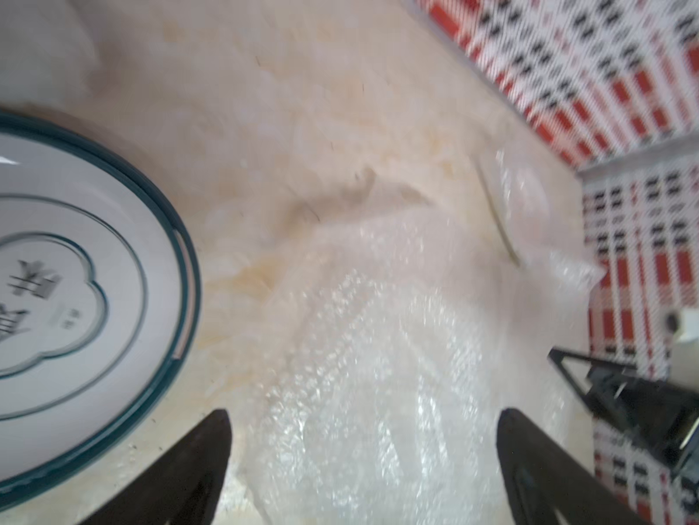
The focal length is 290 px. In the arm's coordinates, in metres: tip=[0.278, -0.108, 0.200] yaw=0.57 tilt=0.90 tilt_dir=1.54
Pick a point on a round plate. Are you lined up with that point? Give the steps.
Round plate: pixel (68, 268)
Going straight down, the gripper lands at: (231, 369)
Error right in the picture ≈ -0.109 m
Error up in the picture ≈ 0.066 m
Picture right, in the arm's axes = (cos(yaw), sin(yaw)) = (cos(0.57), sin(0.57)) = (0.842, 0.540)
Picture up, in the arm's axes = (-sin(yaw), cos(yaw)) = (-0.540, 0.842)
Move = error right × picture right + error up × picture up = -0.109 × (0.842, 0.540) + 0.066 × (-0.540, 0.842) = (-0.127, -0.003) m
Target = tip + move = (0.278, -0.108) + (-0.127, -0.003) = (0.151, -0.111) m
Length of the move = √((-0.127)² + (-0.003)²) = 0.127 m
Lined up (within 0.02 m)? 0.127 ≥ 0.02, so no
